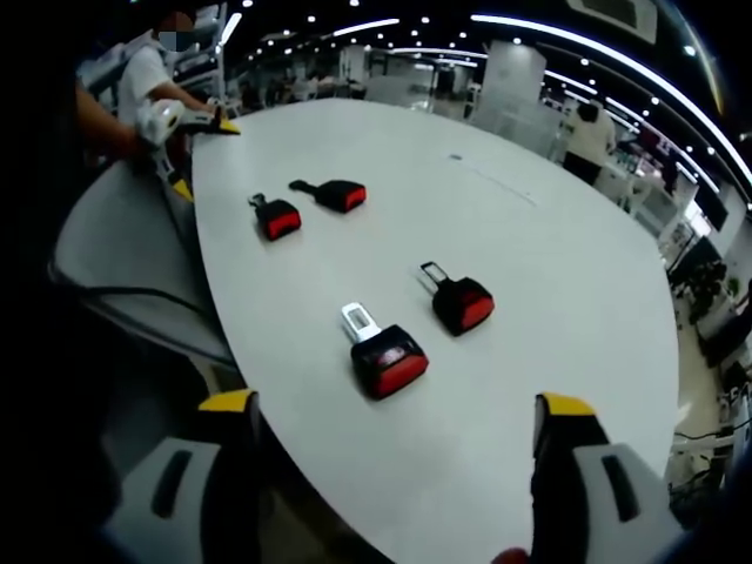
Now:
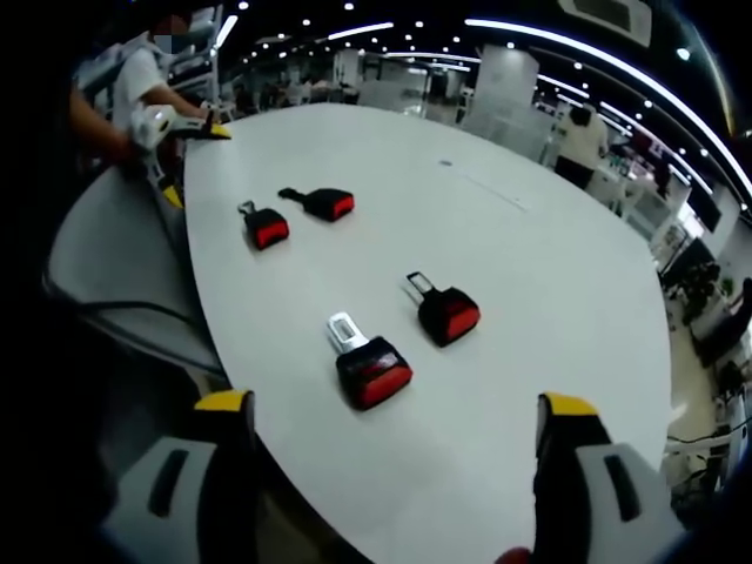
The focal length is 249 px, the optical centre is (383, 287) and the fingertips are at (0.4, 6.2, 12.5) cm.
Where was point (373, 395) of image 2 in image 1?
[388, 384]
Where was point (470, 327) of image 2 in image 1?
[484, 317]
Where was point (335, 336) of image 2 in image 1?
[349, 325]
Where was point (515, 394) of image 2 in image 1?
[526, 386]
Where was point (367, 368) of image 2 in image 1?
[382, 357]
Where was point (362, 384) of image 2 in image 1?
[377, 373]
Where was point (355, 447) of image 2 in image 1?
[369, 437]
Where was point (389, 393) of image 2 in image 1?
[404, 382]
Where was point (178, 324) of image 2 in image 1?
[186, 313]
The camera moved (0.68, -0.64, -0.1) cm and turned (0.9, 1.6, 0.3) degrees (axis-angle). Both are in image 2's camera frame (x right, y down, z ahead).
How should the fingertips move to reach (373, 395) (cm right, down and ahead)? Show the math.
In image 1: (388, 384)
Lens distortion: small
Corrected for the turn = (388, 384) rotated by (-0.9, -1.6, -0.3) degrees = (382, 389)
Parallax in x = 382 − 373 = 9 px, too small to triangulate
Depth by eye ≈ 17.7 cm
Right of the camera ≈ -0.8 cm
Down from the camera ≈ 8.2 cm
Offset = (right, down, depth) − fingertips = (-0.8, 8.2, 17.7) − (0.4, 6.2, 12.5) = (-1.2, 2.0, 5.2) cm
Between the fingers? no
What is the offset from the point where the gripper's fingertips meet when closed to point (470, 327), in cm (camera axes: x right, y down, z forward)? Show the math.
In image 1: (484, 317)
Lens distortion: small
Corrected for the turn = (484, 317) rotated by (-0.9, -1.6, -0.3) degrees = (476, 320)
Parallax in y = 320 − 327 = -7 px, too small to triangulate
Depth by eye ≈ 23.5 cm
Right of the camera ≈ 8.7 cm
Down from the camera ≈ 4.0 cm
Offset = (right, down, depth) − fingertips = (8.7, 4.0, 23.5) − (0.4, 6.2, 12.5) = (8.3, -2.2, 11.0) cm
Between the fingers? no
